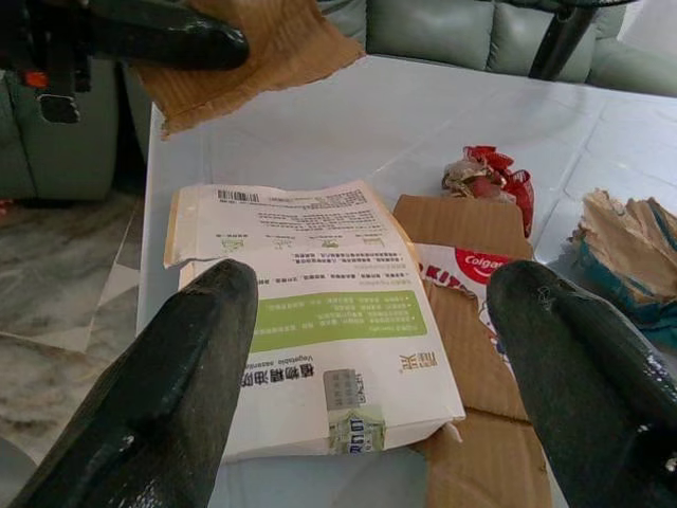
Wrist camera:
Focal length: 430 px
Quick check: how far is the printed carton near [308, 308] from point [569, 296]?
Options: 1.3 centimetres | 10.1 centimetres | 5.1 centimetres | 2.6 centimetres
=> 10.1 centimetres
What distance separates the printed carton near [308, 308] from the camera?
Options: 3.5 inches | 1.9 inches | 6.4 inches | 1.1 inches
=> 6.4 inches
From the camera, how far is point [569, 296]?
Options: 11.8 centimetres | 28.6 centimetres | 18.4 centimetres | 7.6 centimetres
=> 7.6 centimetres
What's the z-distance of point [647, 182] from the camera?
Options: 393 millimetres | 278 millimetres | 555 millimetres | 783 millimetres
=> 393 millimetres
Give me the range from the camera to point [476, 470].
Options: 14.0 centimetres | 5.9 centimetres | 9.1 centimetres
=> 14.0 centimetres
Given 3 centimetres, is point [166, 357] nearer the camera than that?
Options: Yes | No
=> No
